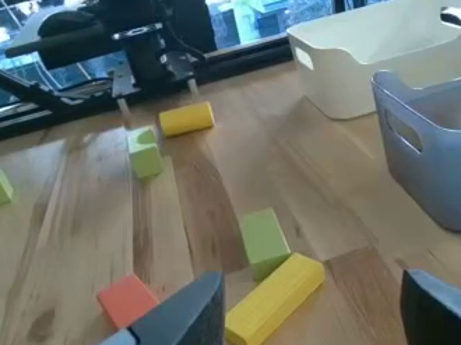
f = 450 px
Query: If this photo were printed on thin paper and viewed from the printed side, on which side would the red block located at (x=129, y=301) be: right or left?
A: right
B: left
Result: B
Query: Reading the photo right to left like a line of Arabic text, do you come to the red block located at (x=129, y=301) after or before the photo's centre?
A: before
B: after
Result: B
